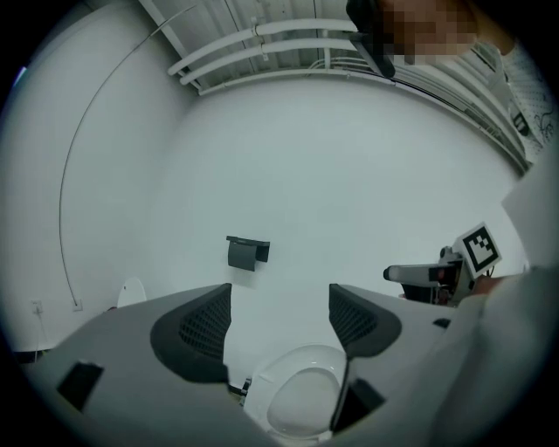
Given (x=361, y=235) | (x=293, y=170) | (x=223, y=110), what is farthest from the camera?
(x=223, y=110)

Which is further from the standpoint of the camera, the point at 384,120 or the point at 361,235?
the point at 384,120

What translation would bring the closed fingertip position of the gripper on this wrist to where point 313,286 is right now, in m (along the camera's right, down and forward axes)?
(0.138, 0.234, 0.430)

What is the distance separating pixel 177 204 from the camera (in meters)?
0.77

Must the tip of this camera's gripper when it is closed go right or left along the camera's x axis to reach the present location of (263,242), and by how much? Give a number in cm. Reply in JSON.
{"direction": "left", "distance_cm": 7.4}

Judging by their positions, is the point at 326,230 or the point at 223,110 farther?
the point at 223,110

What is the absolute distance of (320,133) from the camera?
671 millimetres

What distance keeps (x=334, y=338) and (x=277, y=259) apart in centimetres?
47.3

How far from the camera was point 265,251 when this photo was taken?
599 mm

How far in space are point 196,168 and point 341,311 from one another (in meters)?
1.05

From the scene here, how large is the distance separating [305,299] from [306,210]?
0.41 m

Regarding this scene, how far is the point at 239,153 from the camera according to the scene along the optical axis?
2.434 feet

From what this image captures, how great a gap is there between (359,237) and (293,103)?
0.99m

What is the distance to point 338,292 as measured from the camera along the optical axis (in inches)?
2.97

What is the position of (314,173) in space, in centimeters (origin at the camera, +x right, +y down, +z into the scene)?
(17.5, -24.6, 63.1)

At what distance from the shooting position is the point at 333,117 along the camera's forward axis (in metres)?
0.68

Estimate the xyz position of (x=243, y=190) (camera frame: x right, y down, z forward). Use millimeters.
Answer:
(-198, -168, 685)

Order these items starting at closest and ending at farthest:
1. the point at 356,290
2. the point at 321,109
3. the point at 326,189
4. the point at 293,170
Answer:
the point at 356,290 → the point at 326,189 → the point at 293,170 → the point at 321,109

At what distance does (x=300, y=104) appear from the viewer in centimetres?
74.7

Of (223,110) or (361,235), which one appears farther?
(223,110)

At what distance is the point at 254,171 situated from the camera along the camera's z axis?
695mm

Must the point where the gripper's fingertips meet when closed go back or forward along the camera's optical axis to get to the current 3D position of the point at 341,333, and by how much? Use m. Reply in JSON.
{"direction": "back", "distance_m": 0.044}

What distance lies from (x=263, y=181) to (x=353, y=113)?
2.535ft

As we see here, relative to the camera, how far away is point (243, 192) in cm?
68.4

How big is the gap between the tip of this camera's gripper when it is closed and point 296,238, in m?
0.49

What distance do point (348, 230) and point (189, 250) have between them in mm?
873

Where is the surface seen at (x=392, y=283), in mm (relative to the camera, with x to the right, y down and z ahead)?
(525, 288, 472)
